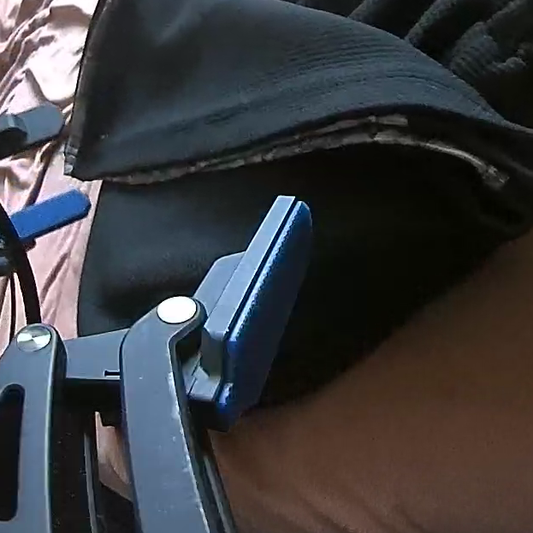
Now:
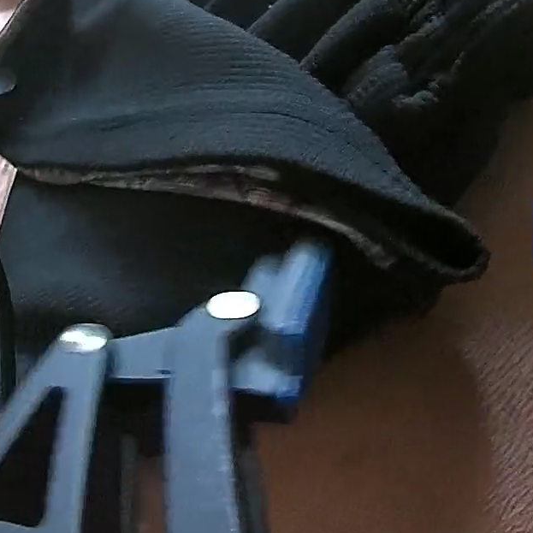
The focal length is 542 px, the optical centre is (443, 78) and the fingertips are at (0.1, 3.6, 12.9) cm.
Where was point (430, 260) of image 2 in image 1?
out of view
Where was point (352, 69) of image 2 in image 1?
[450, 44]
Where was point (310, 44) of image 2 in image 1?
[409, 25]
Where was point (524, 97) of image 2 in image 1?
out of view
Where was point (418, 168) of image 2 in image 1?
[513, 117]
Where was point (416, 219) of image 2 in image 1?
[525, 143]
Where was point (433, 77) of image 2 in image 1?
[519, 46]
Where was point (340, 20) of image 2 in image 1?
[434, 4]
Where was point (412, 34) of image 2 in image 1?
[499, 12]
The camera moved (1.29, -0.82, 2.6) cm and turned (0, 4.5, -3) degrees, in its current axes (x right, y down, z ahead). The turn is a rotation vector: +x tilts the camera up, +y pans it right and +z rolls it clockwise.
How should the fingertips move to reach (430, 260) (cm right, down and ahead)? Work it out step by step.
Match in image 1: out of view, so can't triangulate
Depth ≈ 11.4 cm
Right of the camera ≈ -0.3 cm
Down from the camera ≈ 4.0 cm
From the fingertips = (right, down, depth) − fingertips = (-0.3, 4.0, 11.4) − (0.1, 3.6, 12.9) = (-0.4, 0.4, -1.5) cm
Between the fingers? yes
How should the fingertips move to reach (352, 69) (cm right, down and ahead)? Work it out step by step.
Match in image 1: (450, 44)
Lens distortion: small
With the camera's turn undone = (450, 44) rotated by (0, -4.5, 3) degrees = (409, 43)
Disparity in x = 409 − 352 = 57 px
Pixels from centre = 409 − 443 = -34 px
Depth = (focal length × move right − pixels from centre × move ahead) ÷ disparity = (542 × 1.29 − (-34) × 2.6) ÷ 57 = (699.18 − (-88.4)) ÷ 57 = 787.58 ÷ 57 = 13.8 cm
Right of the camera = (x − centre x) × depth ÷ focal length = (352 − 443) × 13.8 ÷ 542 = -2.3 cm
Down from the camera = (y − centre y) × depth ÷ focal length = (69 − 78) × 13.8 ÷ 542 = -0.2 cm
From the fingertips = (right, down, depth) − fingertips = (-2.3, -0.2, 13.8) − (0.1, 3.6, 12.9) = (-2.4, -3.8, 0.9) cm
Between the fingers? no
